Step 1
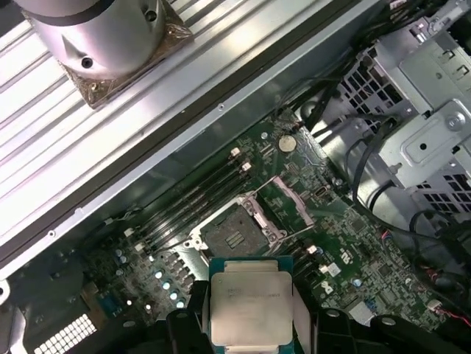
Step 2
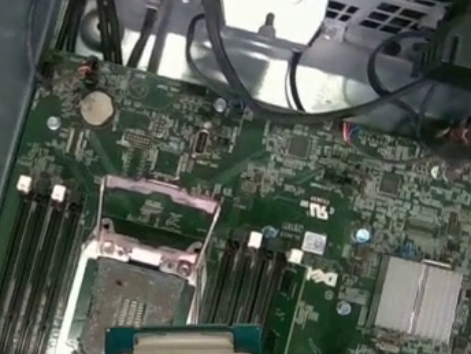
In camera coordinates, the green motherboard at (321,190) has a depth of 13.2 in.
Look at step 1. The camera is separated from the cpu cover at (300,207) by 13.1 in.
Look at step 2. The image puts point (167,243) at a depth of 12.6 in.
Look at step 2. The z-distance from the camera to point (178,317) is 12.5 in.
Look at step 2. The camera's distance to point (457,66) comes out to 10.8 in.
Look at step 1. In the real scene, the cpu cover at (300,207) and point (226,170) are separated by 3.7 in, point to point.
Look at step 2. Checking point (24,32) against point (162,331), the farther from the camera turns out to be point (24,32).
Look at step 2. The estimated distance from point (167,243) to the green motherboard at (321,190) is 3.8 in.
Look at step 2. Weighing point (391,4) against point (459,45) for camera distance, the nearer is point (459,45).
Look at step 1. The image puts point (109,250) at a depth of 13.2 in.
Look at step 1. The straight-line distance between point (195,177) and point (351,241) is 7.5 in.
